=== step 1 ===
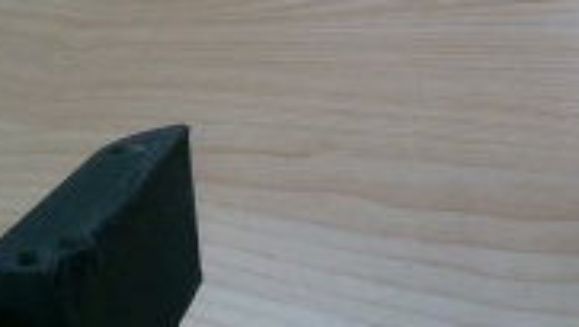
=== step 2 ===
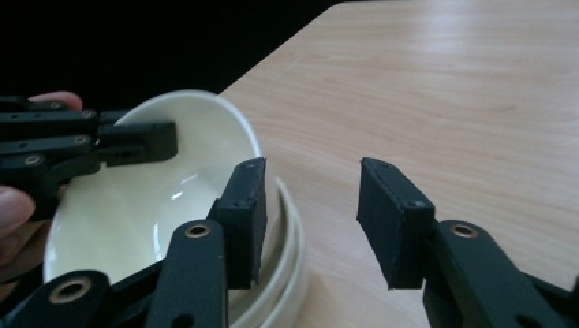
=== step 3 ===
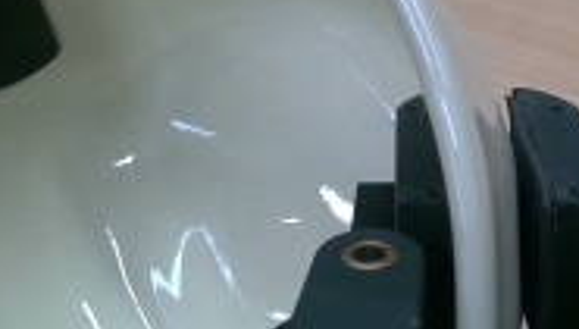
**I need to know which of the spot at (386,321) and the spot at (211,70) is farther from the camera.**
the spot at (211,70)

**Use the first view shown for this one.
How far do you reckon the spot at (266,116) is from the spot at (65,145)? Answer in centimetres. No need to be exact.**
9cm

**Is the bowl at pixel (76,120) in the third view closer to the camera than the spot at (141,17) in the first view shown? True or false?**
true

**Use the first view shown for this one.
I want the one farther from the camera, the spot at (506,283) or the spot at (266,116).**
the spot at (266,116)

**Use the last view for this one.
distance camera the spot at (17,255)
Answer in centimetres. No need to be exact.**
19cm

